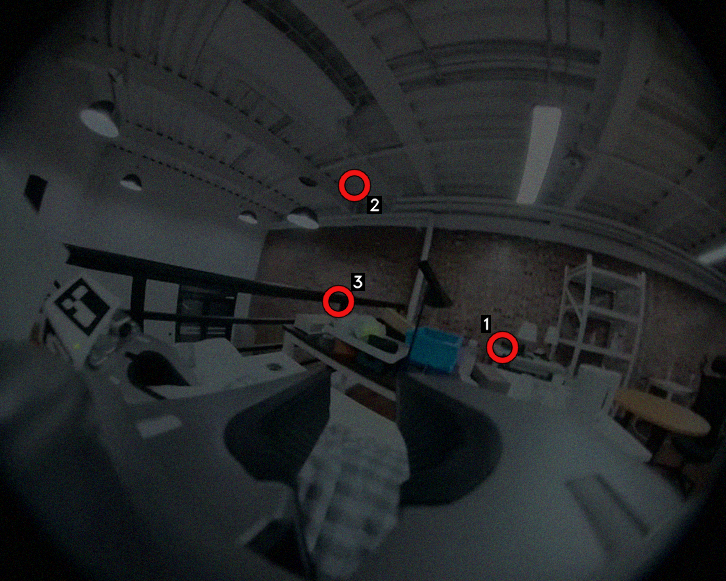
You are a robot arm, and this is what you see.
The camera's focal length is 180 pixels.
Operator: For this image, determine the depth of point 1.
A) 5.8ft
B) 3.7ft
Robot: A) 5.8ft
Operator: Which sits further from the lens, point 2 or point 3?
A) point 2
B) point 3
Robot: A) point 2
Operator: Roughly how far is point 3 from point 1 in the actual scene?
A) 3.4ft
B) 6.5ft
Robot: B) 6.5ft
